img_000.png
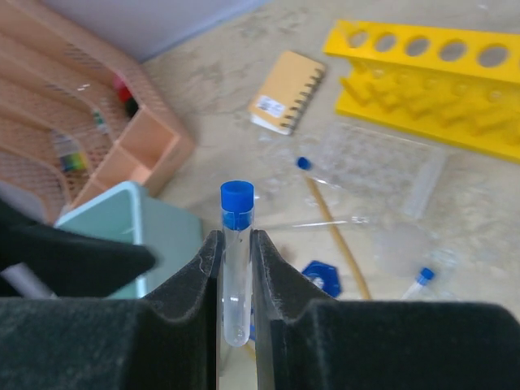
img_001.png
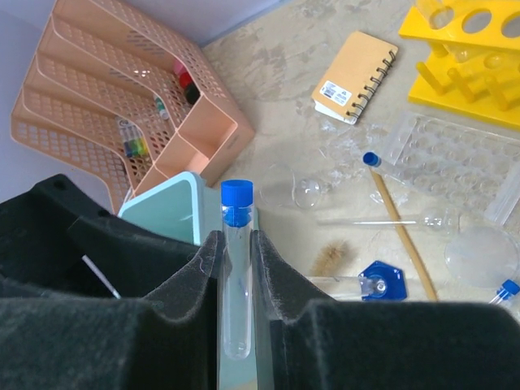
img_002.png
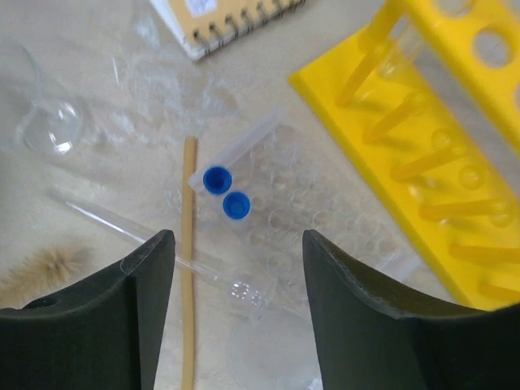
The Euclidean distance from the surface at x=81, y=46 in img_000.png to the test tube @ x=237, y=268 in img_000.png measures 24.5 in.
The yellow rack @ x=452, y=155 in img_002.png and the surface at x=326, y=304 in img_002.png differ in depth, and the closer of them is the surface at x=326, y=304 in img_002.png.
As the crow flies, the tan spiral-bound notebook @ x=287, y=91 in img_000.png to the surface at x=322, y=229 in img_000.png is 8.0 in.
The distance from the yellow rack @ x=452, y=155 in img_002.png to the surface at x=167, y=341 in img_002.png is 8.1 in.
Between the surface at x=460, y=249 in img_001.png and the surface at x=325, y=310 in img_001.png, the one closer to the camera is the surface at x=325, y=310 in img_001.png.
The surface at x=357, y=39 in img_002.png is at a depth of 10.1 in.
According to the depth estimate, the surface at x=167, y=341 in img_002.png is 9.2 in from the camera.
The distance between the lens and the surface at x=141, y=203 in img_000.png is 17.3 in.
